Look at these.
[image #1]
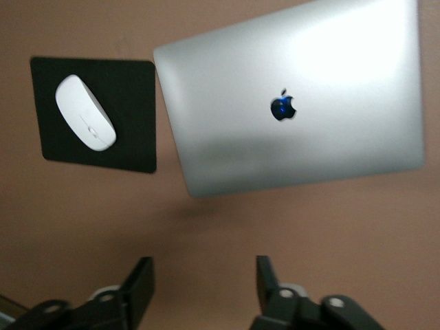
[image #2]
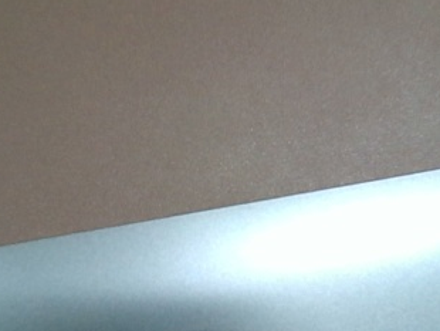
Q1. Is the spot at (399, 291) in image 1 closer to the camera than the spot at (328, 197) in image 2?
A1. no

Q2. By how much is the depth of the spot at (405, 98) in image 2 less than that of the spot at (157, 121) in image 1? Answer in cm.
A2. 18 cm

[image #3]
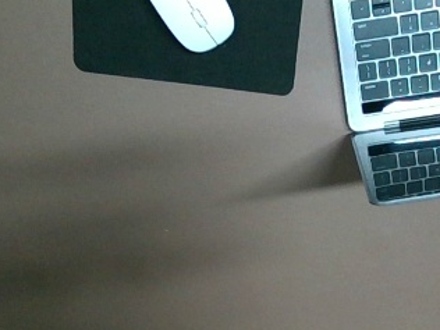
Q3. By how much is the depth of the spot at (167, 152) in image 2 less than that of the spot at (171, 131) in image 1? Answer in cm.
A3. 19 cm

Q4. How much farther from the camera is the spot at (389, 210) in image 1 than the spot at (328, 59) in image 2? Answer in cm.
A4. 14 cm

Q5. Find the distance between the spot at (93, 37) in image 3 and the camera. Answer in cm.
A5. 53 cm

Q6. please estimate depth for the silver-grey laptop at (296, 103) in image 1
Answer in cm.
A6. 33 cm

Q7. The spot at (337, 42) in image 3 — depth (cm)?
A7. 50 cm

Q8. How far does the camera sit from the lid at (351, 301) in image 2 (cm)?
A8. 18 cm

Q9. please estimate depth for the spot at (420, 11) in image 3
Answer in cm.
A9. 47 cm

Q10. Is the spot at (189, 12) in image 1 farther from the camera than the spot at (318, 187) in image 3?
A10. no

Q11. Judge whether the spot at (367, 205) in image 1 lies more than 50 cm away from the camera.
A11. no

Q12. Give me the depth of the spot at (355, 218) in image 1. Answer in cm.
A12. 35 cm

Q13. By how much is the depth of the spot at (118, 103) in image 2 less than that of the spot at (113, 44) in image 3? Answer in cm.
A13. 34 cm

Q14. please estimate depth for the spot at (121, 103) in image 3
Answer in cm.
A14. 55 cm

